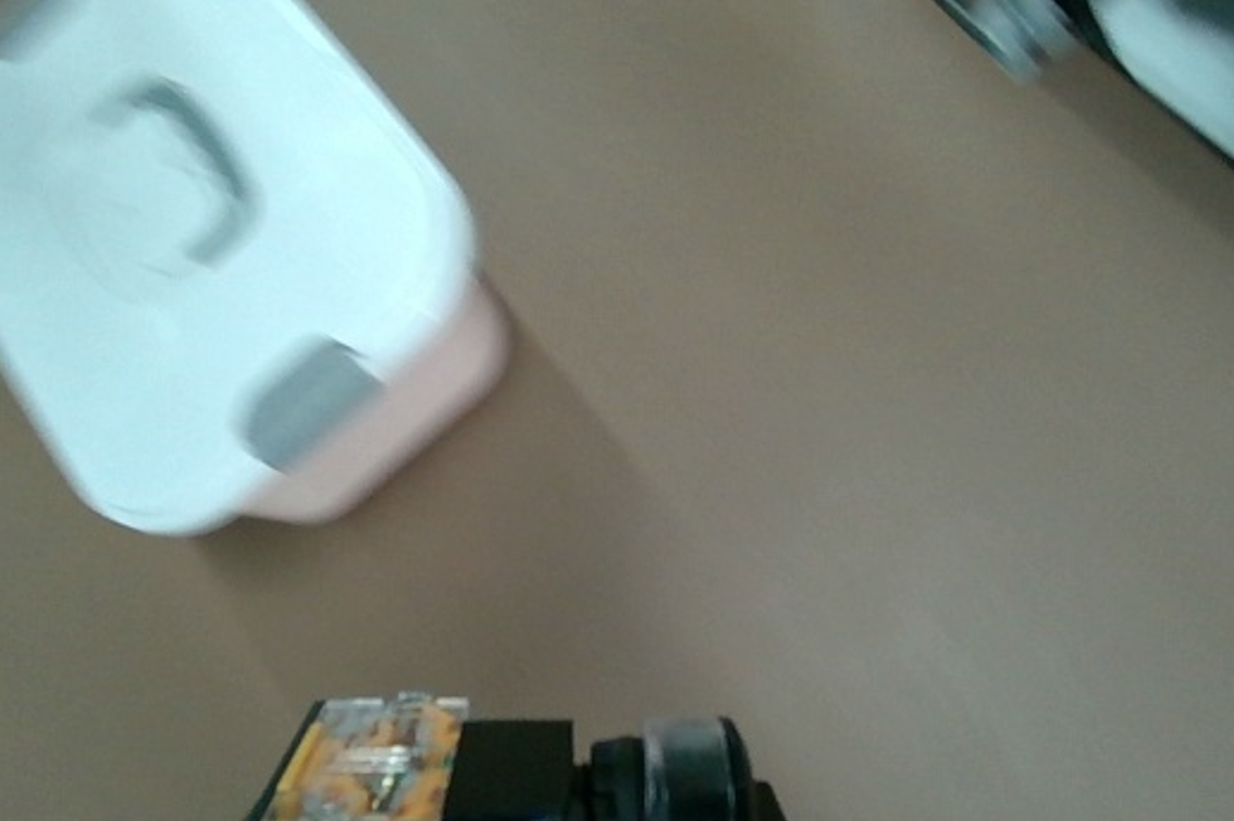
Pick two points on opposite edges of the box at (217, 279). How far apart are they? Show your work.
True size ≈ 34.4 cm
Edge pixels: (3, 21), (385, 480)
Size in the image = √((385 − 3)² + (480 − 21)²) = 597 px
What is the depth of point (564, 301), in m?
0.580
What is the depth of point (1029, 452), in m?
0.498
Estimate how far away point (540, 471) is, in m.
0.560
